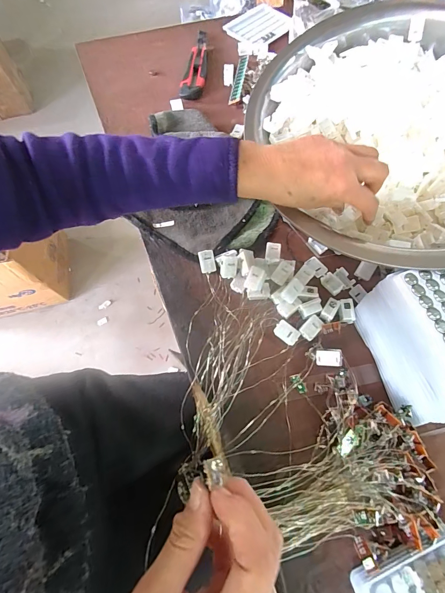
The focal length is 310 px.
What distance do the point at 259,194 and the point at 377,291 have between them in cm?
15.6

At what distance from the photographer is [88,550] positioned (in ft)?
1.177

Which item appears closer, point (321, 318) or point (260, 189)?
point (260, 189)

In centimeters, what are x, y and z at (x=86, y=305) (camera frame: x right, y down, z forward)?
(-45.6, 1.6, 116.3)

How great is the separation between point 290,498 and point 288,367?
0.374 ft

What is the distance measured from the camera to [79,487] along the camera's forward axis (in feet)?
1.242

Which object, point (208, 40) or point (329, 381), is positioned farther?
point (208, 40)

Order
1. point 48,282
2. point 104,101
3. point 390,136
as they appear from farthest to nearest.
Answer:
point 48,282, point 104,101, point 390,136

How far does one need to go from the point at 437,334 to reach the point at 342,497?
152mm

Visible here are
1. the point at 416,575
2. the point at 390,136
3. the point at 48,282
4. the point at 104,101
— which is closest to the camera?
the point at 416,575

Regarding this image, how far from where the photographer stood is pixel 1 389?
0.421 metres

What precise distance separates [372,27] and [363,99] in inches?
4.72

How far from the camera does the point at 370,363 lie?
0.346m

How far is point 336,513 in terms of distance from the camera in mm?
266

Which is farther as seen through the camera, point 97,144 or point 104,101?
point 104,101

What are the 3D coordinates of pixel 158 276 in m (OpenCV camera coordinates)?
(-0.075, -0.028, 0.395)

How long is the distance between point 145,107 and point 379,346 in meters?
0.507

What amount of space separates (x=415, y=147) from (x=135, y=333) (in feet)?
3.217

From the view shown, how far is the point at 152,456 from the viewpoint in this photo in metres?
0.455

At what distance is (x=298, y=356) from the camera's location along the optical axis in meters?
0.353

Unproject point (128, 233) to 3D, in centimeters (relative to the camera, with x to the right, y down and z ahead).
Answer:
(-33.9, -24.7, 119.4)

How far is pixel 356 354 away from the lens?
350 millimetres

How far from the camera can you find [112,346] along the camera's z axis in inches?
43.68
